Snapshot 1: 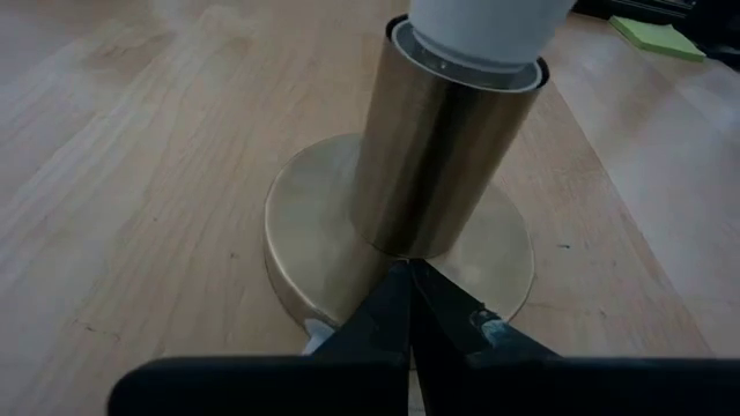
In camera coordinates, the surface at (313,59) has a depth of 0.261 meters.
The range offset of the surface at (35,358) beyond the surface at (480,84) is 0.026 meters.
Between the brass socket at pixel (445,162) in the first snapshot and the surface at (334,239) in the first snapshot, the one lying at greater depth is the surface at (334,239) in the first snapshot.
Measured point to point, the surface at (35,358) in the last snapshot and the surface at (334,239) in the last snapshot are 0.095 meters apart.
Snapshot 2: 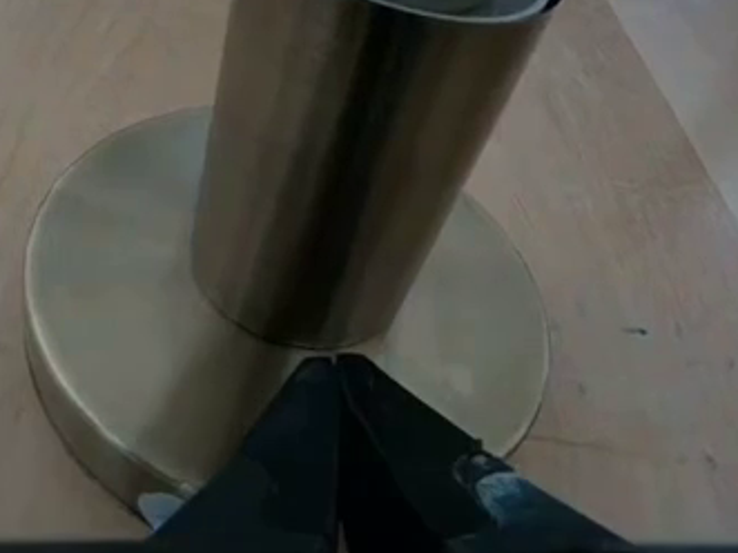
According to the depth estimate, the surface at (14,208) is 0.161 meters from the camera.
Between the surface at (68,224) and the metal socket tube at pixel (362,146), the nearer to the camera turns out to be the metal socket tube at pixel (362,146).
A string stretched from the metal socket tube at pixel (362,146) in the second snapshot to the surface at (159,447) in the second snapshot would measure 0.054 meters.
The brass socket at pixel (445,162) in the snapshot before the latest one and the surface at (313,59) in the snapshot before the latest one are 0.199 meters apart.
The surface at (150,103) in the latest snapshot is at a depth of 0.201 meters.
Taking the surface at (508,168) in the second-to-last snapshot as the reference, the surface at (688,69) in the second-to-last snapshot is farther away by 0.194 meters.
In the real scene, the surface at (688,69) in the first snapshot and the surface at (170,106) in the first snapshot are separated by 0.531 meters, point to point.
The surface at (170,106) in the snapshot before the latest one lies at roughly 0.196 meters from the camera.
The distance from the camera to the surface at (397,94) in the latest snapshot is 0.093 meters.
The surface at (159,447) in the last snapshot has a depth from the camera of 0.107 meters.
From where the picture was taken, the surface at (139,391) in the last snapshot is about 0.111 meters away.
